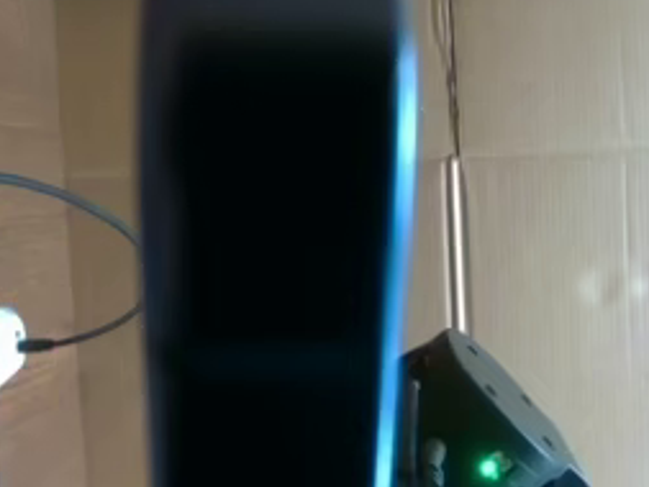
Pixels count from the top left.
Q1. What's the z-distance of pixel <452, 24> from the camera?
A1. roughly 93.4 cm

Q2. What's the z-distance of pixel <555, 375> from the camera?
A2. roughly 96.9 cm

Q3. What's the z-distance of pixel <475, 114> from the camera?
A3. roughly 94.2 cm

